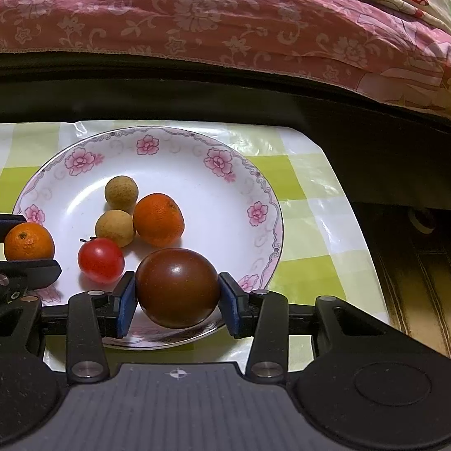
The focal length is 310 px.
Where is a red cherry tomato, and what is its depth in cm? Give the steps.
Position in the image: (100, 259)
Edge pixels: (91, 240), (111, 282)
Size in pixels = √((111 − 91)² + (282 − 240)²) = 47 px
Actual size ≈ 2.8 cm
Distance from the camera = focal length × actual size ÷ size in pixels = 310 × 2.8 ÷ 47 = 18.5 cm
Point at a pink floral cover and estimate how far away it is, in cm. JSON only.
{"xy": [215, 11], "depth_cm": 23.8}
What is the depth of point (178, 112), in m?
0.299
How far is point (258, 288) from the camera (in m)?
0.156
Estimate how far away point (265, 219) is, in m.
0.198
